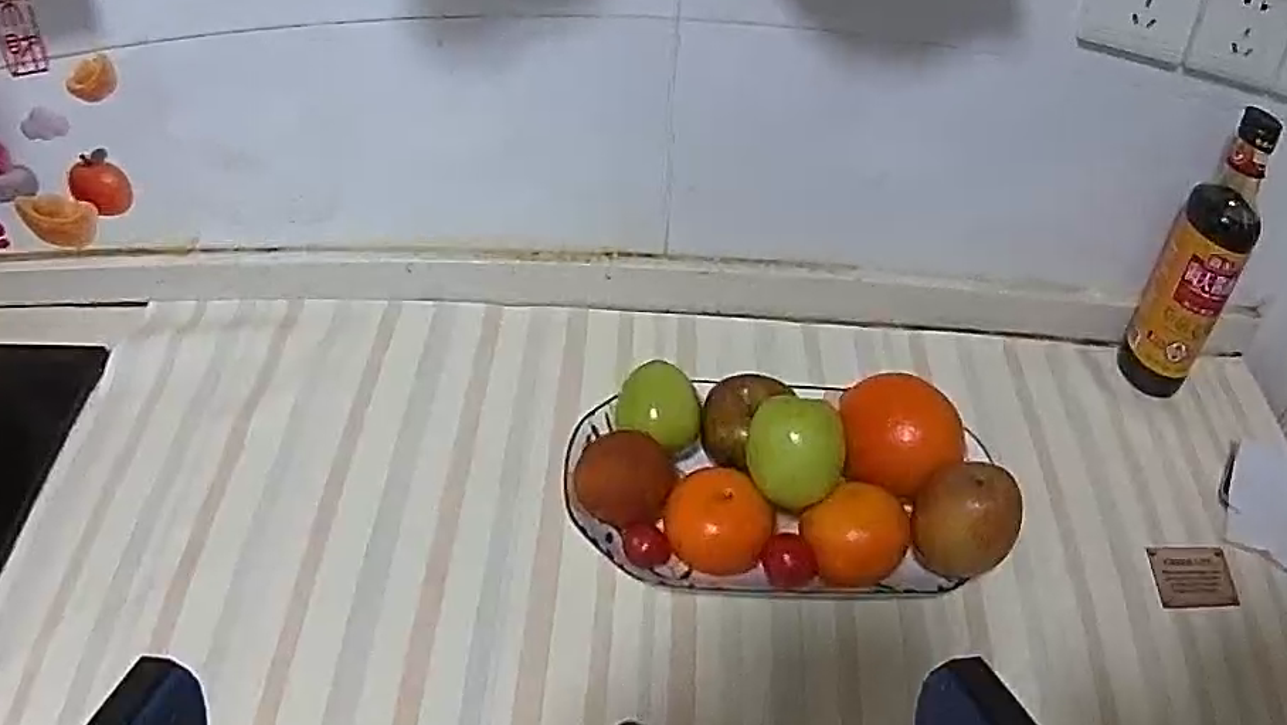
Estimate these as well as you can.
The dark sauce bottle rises 23.4cm from the counter.
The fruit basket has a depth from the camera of 46.4cm.
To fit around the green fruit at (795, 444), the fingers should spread 5.3cm.
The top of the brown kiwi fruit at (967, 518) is 8.7cm above the counter.
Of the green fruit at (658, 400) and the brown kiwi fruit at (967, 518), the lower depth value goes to the brown kiwi fruit.
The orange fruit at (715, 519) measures 6.0cm across.
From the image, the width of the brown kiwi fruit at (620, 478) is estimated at 5.3cm.
